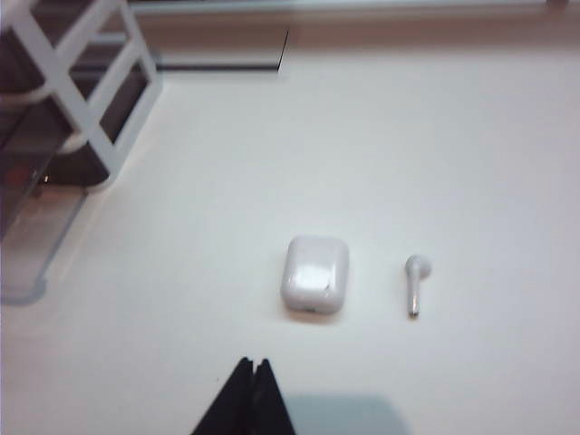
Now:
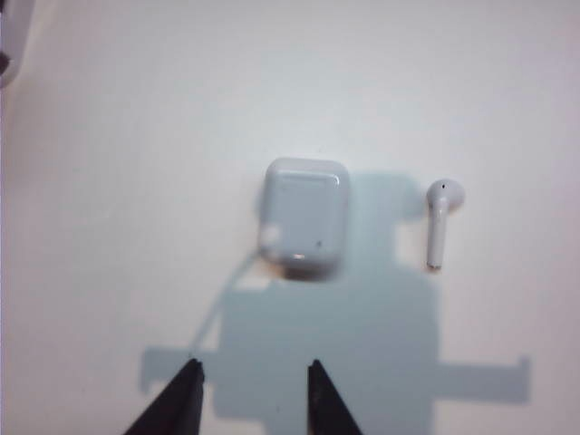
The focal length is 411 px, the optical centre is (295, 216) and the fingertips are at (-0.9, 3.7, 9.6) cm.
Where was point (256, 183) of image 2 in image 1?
[280, 256]
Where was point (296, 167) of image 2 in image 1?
[311, 237]
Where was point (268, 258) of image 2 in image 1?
[289, 301]
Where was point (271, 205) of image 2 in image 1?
[291, 262]
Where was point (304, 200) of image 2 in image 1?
[316, 258]
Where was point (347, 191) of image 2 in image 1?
[347, 258]
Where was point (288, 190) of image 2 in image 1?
[305, 251]
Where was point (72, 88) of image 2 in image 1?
[151, 195]
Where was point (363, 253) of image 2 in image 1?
[360, 306]
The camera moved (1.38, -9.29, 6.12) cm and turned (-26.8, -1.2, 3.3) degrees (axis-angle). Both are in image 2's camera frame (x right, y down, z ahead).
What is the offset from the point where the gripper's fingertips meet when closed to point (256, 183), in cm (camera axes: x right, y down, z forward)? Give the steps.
In image 1: (280, 256)
Lens distortion: small
Without the rotation = (280, 256) rotated by (26.8, 1.2, -3.3) degrees = (285, 57)
Parallax in y = 57 - 183 = -126 px
Pixels from centre = 57 - 216 = -159 px
Depth = (focal length * move down - pixels from centre * move ahead) / parallax = (411 * (-9.29) - (-159) * 6.12) / (-126) = (-3818.19 - (-973.08)) / (-126) = -2845.11 / (-126) = 22.6 cm
Right of the camera = (x - centre x) * depth / focal length = (256 - 295) * 22.6 / 411 = -2.1 cm
Down from the camera = (y - centre y) * depth / focal length = (183 - 216) * 22.6 / 411 = -1.8 cm
From the fingertips = (right, down, depth) - fingertips = (-2.1, -1.8, 22.6) - (-0.9, 3.7, 9.6) = (-1.2, -5.5, 13.0) cm
Between the fingers? no
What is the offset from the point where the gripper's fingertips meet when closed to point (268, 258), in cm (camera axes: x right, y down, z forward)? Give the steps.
In image 1: (289, 301)
Lens distortion: small
Without the rotation = (289, 301) rotated by (26.8, 1.2, -3.3) degrees = (297, 105)
Parallax in y = 105 - 258 = -153 px
Pixels from centre = 105 - 216 = -111 px
Depth = (focal length * move down - pixels from centre * move ahead) / parallax = (411 * (-9.29) - (-111) * 6.12) / (-153) = (-3818.19 - (-679.32)) / (-153) = -3138.87 / (-153) = 20.5 cm
Right of the camera = (x - centre x) * depth / focal length = (268 - 295) * 20.5 / 411 = -1.3 cm
Down from the camera = (y - centre y) * depth / focal length = (258 - 216) * 20.5 / 411 = 2.1 cm
From the fingertips = (right, down, depth) - fingertips = (-1.3, 2.1, 20.5) - (-0.9, 3.7, 9.6) = (-0.4, -1.6, 10.9) cm
Between the fingers? no
